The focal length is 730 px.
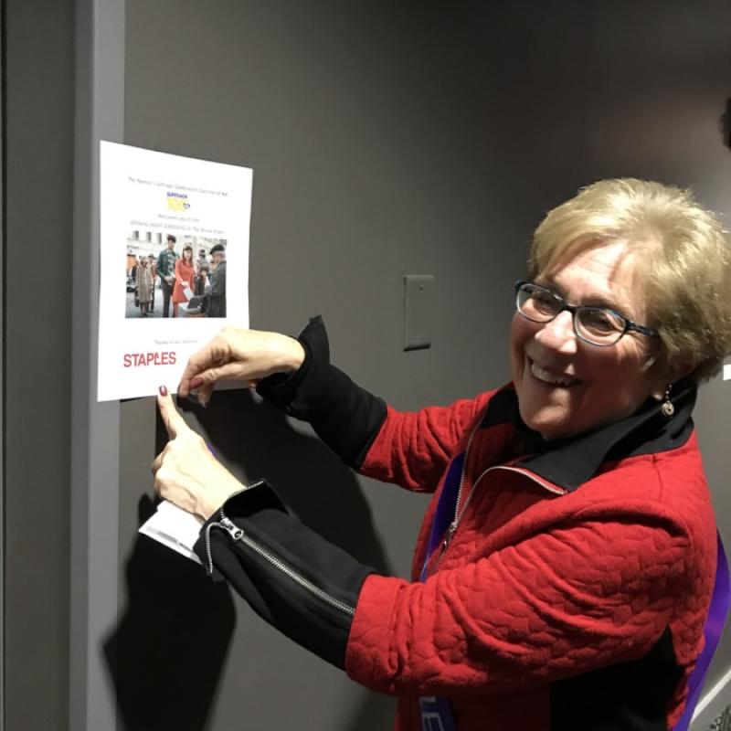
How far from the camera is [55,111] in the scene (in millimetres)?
846

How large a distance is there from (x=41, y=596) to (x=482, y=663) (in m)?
0.57

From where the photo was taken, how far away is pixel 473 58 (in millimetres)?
1358

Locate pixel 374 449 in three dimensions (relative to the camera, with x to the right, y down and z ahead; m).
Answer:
(0.01, 0.13, 1.17)

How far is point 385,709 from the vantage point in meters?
1.46

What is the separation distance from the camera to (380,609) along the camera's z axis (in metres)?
0.79

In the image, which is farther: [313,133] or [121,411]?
[313,133]

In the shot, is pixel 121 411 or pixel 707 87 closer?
pixel 121 411

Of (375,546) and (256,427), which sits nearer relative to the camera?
(256,427)

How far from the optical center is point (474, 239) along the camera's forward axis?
145cm

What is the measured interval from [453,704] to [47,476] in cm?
60

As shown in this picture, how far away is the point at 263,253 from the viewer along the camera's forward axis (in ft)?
3.44

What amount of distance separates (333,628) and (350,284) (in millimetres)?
579

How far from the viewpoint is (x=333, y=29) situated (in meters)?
1.09

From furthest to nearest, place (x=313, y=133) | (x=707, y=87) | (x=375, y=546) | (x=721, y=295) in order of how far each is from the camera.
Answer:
(x=707, y=87), (x=375, y=546), (x=313, y=133), (x=721, y=295)

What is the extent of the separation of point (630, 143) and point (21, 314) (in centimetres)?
151

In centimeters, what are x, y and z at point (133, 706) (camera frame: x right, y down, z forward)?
(-32, 47, 100)

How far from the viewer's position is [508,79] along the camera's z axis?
1.44 m

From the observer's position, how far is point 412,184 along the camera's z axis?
1.28 m

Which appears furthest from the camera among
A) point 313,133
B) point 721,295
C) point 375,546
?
point 375,546

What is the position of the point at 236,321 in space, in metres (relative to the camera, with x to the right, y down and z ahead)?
(-0.18, -0.06, 1.03)

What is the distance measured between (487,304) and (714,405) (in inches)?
49.2

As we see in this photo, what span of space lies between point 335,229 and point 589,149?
843 mm
